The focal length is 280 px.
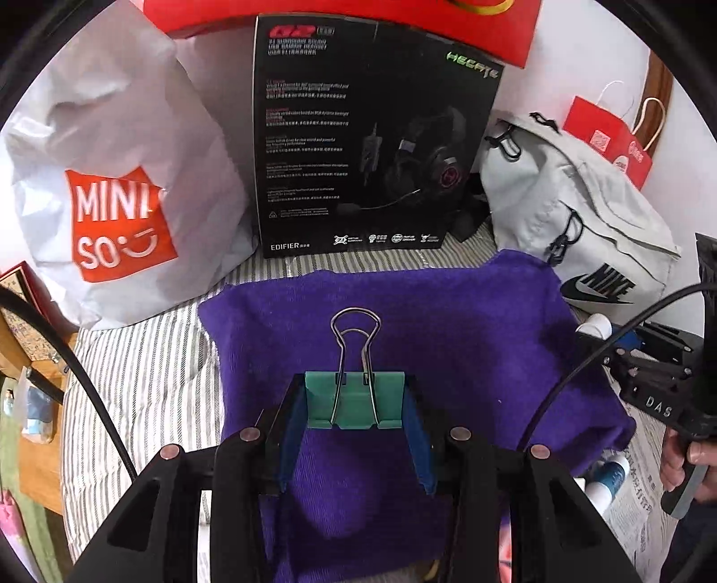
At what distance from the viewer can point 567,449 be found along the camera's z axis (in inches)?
6.75

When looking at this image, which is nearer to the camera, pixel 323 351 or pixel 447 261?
pixel 323 351

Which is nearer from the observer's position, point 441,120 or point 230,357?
point 230,357

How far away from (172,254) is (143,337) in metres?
0.101

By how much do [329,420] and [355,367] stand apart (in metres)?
0.094

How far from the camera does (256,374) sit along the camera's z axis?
174 mm

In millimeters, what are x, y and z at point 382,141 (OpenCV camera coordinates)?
(23, -142, 199)

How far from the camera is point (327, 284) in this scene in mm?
217

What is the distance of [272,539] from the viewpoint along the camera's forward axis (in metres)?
0.102

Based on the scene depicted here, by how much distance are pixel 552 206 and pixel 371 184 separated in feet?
0.635

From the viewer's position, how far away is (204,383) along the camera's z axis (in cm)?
18.7

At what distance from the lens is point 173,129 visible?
9.7 centimetres

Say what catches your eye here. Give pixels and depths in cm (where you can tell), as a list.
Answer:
- purple towel (448, 341): 23.2 cm
- blue-and-white bottle (611, 477)
- green binder clip (354, 401): 10.9 cm

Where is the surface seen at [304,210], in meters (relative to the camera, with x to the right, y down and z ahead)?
(-0.046, -0.092, 0.239)

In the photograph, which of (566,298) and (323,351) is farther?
(566,298)

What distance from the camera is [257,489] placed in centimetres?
5.9

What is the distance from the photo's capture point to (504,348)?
0.234 metres

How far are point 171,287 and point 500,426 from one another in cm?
28.9
